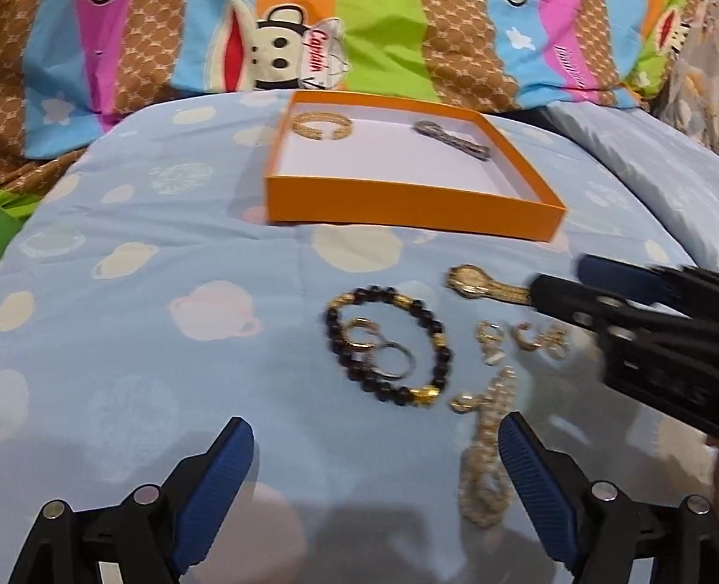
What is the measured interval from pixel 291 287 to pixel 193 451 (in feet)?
0.322

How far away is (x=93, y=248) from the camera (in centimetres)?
20.0

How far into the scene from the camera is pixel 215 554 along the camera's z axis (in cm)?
10.1

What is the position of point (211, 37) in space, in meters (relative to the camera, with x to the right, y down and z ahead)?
(-0.225, -0.388, 0.424)

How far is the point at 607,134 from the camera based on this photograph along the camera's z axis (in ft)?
1.414

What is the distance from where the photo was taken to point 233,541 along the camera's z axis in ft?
0.348

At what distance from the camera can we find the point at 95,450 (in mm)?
118

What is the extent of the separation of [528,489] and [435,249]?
16.6 centimetres

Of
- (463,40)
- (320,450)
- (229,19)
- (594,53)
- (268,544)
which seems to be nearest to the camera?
(268,544)

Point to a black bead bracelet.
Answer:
[448,354]

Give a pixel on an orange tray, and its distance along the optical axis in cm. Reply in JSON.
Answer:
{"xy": [415, 217], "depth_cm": 23.2}

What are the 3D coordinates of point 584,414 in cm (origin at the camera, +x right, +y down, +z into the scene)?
(11.5, 6.1, 15.5)

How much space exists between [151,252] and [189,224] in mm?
33

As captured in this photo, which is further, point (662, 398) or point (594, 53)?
point (594, 53)

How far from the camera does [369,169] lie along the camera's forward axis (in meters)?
0.291

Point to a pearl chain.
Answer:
(483, 467)

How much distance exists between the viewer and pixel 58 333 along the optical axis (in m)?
0.153

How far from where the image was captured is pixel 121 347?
0.508 feet

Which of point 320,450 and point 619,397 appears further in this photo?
point 619,397

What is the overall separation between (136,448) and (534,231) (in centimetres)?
27.4
